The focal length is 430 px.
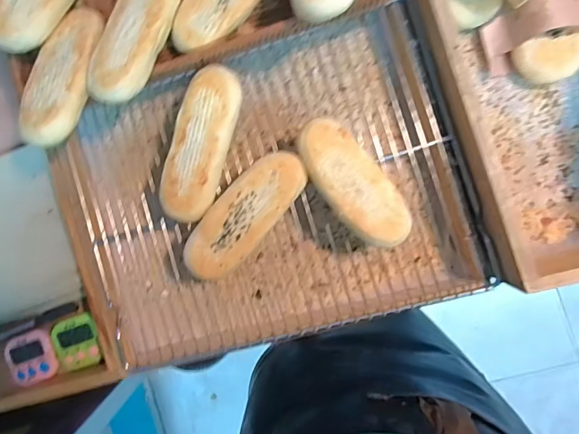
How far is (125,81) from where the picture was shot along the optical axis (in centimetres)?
36.8

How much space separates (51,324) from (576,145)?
634 millimetres

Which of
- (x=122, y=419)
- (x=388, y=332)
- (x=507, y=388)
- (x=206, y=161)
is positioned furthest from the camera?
(x=507, y=388)

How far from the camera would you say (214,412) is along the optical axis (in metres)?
1.392

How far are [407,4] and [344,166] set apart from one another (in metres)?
0.178

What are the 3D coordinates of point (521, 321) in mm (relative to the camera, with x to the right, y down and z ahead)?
(658, 296, 1391)

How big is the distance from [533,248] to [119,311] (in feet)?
1.483

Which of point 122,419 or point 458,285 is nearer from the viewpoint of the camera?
point 458,285

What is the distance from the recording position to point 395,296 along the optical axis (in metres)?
0.461

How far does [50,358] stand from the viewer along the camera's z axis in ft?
1.663

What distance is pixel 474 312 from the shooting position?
4.678ft

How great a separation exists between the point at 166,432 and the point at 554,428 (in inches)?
44.74

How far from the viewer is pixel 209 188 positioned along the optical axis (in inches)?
16.88

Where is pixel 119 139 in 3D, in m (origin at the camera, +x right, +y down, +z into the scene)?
(-0.202, -0.092, 0.479)

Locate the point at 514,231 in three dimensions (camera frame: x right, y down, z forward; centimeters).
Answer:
(19.3, 1.0, 41.2)

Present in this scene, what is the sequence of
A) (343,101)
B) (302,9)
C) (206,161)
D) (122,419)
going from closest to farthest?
(302,9) < (206,161) < (343,101) < (122,419)

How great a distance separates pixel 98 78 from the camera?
36.9cm

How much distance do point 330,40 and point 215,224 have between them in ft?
0.791

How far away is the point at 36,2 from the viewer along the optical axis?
1.229 feet

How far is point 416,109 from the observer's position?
0.444 meters

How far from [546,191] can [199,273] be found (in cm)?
36.9

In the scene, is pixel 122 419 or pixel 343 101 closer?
pixel 343 101

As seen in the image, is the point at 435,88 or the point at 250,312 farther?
the point at 250,312
